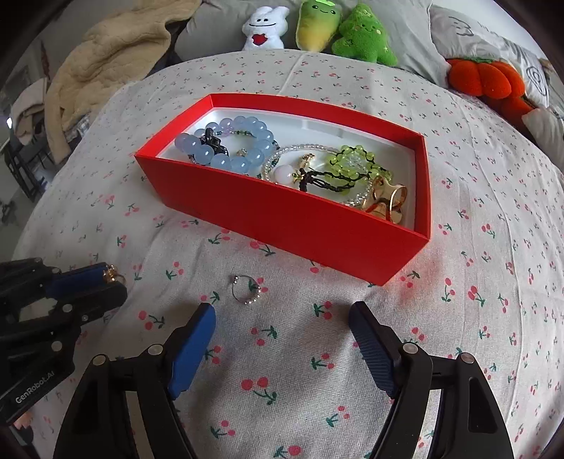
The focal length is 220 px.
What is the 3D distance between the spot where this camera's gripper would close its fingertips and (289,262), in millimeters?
28

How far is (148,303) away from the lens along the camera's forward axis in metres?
0.12

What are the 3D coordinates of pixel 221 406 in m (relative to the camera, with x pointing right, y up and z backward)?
(-0.032, -0.081, -0.086)

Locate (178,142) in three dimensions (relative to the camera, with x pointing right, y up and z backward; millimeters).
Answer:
(-65, 65, -111)

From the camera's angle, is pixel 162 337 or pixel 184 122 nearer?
pixel 162 337

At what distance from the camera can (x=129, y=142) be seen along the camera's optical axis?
223 millimetres

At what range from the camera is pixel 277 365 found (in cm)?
9.7

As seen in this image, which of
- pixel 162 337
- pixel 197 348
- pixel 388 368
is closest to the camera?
pixel 388 368

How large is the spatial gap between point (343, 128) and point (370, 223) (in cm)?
9.0

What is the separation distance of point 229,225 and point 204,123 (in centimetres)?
9.3

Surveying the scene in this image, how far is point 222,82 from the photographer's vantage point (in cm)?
27.1

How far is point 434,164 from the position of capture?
0.16 m

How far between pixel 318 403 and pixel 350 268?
2.93 inches

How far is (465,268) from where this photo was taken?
116 mm

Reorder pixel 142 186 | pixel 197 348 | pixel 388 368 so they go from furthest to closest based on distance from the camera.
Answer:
pixel 142 186 > pixel 197 348 > pixel 388 368

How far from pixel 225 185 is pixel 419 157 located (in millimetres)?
116

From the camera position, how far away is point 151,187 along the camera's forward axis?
164 millimetres

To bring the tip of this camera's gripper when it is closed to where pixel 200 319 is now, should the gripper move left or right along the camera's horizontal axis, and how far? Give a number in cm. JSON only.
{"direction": "left", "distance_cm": 4.0}

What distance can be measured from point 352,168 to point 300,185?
3.5 centimetres

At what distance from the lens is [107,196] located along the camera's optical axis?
0.16 meters

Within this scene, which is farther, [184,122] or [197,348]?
[184,122]

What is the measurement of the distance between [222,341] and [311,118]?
159 mm

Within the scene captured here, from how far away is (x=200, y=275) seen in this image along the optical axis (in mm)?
127

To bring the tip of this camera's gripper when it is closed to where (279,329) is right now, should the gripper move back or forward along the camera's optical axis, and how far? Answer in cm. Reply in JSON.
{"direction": "back", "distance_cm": 2.2}

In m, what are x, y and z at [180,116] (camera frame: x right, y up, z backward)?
(-0.079, 0.102, -0.132)

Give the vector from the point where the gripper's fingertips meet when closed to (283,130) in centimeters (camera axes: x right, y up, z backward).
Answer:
(-0.1, 12.1, -1.1)

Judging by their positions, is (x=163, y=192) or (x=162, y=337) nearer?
(x=162, y=337)
